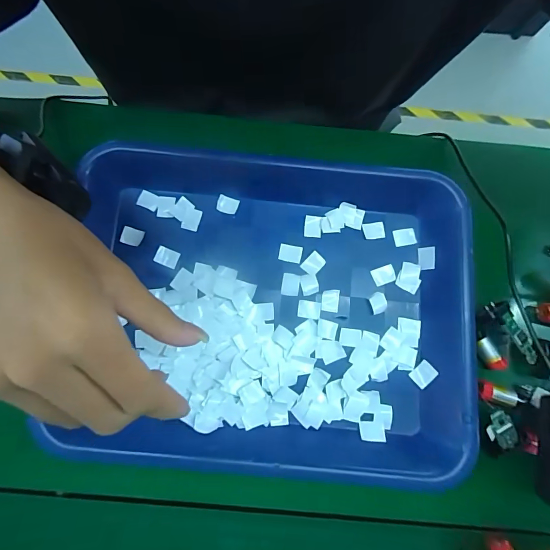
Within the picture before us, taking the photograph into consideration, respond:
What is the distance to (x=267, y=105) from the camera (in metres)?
0.358

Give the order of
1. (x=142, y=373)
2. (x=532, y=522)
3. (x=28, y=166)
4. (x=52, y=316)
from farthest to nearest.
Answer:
(x=532, y=522) > (x=28, y=166) > (x=142, y=373) > (x=52, y=316)

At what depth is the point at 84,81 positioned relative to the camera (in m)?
1.143

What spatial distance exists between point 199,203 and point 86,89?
115.2 cm

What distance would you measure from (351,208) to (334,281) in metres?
0.071

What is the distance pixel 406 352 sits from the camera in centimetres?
32.0

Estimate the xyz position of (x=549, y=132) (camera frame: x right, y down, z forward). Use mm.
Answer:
(910, -476, 1224)

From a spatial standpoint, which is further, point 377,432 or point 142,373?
point 377,432

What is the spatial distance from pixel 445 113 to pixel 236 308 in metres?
1.267

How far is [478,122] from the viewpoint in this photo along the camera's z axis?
124.7 cm

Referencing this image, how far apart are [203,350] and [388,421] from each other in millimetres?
164

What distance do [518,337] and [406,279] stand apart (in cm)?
9.6

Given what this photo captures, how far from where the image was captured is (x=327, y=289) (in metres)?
0.322

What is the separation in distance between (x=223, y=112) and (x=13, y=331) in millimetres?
298

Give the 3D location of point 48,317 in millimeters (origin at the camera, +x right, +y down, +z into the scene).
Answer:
(-90, 17, 137)

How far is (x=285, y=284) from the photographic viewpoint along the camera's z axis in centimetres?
31.9

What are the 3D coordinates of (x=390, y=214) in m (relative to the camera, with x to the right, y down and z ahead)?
(0.108, -0.057, 0.341)

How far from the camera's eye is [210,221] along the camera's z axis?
1.057 ft

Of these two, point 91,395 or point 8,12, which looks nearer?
point 91,395

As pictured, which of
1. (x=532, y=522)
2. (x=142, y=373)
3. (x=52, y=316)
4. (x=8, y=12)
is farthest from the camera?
(x=532, y=522)

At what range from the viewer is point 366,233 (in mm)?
334

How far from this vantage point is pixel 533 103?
110.3 centimetres

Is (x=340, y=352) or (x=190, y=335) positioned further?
(x=340, y=352)
